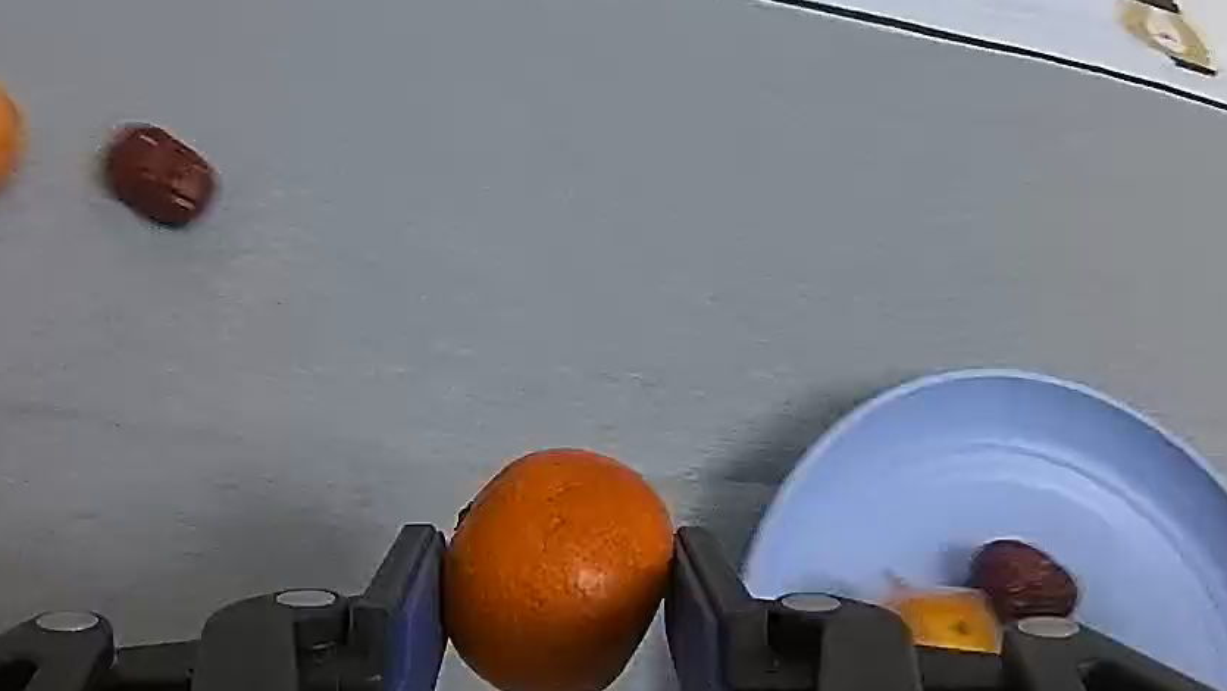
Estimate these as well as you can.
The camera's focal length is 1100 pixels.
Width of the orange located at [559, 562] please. approx. 0.028 m
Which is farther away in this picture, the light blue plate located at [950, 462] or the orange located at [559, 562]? the light blue plate
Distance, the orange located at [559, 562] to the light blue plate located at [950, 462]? approx. 0.198 m
